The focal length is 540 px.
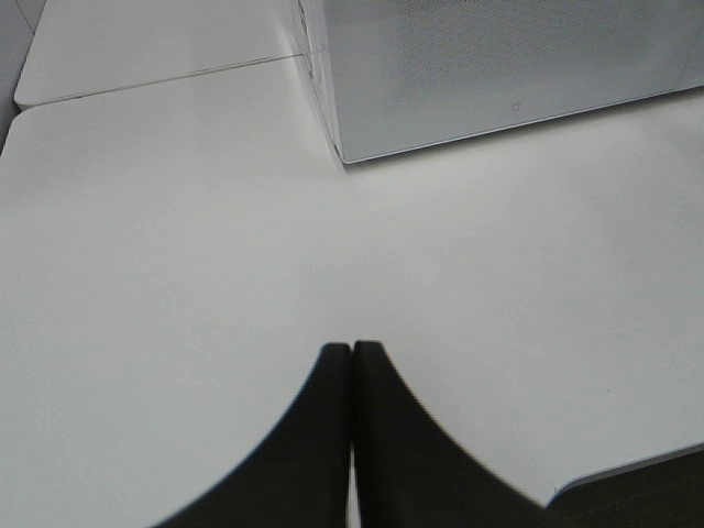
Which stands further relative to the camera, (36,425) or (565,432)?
(36,425)

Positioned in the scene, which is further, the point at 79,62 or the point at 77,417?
the point at 79,62

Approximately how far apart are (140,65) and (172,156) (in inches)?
8.55

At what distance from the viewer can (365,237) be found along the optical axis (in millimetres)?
487

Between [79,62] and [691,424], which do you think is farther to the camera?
[79,62]

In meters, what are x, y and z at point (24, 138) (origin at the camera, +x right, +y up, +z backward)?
(-0.382, 0.120, -0.643)

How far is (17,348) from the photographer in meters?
0.442

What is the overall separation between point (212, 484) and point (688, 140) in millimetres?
518

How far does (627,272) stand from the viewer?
43.4 cm

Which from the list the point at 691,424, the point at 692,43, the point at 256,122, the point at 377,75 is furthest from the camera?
the point at 256,122

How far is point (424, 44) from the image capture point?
1.474 ft

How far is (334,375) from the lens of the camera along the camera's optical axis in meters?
0.099

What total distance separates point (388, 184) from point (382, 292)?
0.129 metres

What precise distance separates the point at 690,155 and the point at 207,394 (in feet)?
1.573

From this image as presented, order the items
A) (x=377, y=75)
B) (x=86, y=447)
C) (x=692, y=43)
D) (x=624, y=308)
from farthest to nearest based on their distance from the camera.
(x=692, y=43) → (x=377, y=75) → (x=624, y=308) → (x=86, y=447)

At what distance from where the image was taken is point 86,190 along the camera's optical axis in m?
0.568

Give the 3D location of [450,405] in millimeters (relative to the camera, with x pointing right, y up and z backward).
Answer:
(69, -114, -375)

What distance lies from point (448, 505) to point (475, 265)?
402 mm

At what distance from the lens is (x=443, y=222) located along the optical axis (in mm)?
488

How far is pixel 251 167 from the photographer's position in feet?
1.861

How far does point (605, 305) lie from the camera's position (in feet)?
1.366

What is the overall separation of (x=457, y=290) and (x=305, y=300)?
124 mm

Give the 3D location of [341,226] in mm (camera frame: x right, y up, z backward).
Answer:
(-8, 13, -499)
